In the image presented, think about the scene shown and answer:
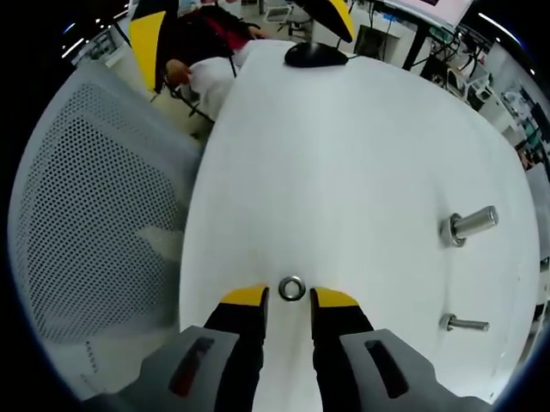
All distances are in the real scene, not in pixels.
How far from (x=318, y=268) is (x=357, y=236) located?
0.129 ft

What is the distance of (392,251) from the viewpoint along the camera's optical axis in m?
0.128

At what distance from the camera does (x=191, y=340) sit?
49 millimetres

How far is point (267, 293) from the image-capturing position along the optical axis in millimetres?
104

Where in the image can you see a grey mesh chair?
(95, 214)

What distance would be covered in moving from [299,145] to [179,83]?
0.757 metres

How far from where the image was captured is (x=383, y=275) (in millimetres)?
122

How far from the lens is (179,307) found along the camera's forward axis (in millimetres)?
117

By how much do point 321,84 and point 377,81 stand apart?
0.365 ft

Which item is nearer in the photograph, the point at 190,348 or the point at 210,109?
the point at 190,348

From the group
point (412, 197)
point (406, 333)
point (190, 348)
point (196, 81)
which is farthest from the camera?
point (196, 81)

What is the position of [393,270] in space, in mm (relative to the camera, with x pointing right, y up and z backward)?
(91, -50, -123)

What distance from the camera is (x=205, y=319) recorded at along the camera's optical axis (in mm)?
113

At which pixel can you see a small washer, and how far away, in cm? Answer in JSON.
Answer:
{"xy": [292, 287], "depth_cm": 12.2}

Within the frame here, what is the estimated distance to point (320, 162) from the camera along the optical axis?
15.5 cm

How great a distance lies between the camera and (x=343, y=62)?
0.213m

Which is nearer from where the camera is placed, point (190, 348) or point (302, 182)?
point (190, 348)

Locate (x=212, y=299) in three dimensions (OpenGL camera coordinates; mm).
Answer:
(-52, -68, -119)

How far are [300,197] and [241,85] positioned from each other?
0.179m
